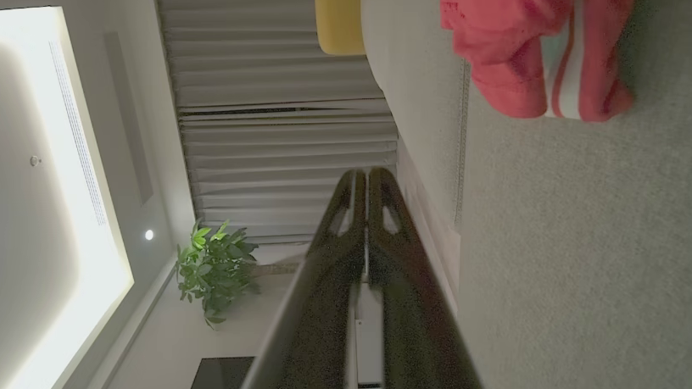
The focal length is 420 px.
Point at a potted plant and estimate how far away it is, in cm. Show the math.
Pixel: (216, 261)
Endpoints: (181, 296), (247, 241)
Size in pixels = √((247 − 181)² + (296 − 241)²) = 86 px
Physical size ≈ 75.3 cm
Distance from the camera = focal length × physical size / size in pixels = 420 × 75.3 / 86 = 367.7 cm
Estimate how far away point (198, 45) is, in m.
3.642
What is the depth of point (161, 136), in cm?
387.4
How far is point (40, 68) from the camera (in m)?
2.531
